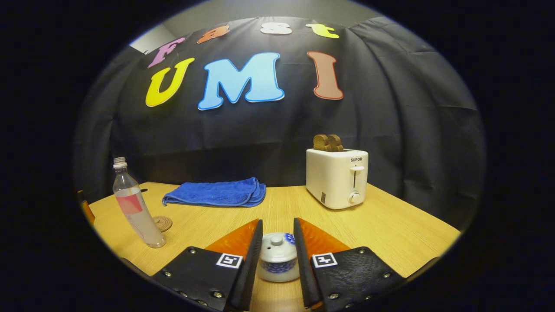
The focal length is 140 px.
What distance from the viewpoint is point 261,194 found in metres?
0.433

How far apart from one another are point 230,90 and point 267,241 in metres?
0.557

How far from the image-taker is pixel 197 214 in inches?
12.11

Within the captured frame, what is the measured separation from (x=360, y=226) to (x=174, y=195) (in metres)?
0.536

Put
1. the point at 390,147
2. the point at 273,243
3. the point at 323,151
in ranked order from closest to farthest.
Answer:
the point at 273,243 < the point at 323,151 < the point at 390,147

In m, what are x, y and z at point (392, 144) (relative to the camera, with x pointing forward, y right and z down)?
(0.450, 0.500, -0.077)

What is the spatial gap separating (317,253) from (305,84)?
1.974ft

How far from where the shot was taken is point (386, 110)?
0.447 metres

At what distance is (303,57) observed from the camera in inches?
18.69

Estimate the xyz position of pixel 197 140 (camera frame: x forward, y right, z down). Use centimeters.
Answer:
(48.6, -32.3, -8.8)

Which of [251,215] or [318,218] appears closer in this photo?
[318,218]

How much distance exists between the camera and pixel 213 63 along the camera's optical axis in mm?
443

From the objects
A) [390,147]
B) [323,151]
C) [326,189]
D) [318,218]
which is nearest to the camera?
[318,218]

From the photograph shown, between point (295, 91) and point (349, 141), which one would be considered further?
point (349, 141)

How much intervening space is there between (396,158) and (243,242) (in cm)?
65.1

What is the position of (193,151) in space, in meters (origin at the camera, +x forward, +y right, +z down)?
(0.494, -0.344, -0.040)

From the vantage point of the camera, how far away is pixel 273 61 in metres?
0.467

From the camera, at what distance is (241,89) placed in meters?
0.467

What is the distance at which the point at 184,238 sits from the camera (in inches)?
7.61

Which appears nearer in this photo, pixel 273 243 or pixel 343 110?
pixel 273 243

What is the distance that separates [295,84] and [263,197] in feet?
1.647

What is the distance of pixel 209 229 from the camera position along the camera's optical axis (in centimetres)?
24.8

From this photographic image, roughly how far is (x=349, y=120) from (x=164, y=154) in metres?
0.858
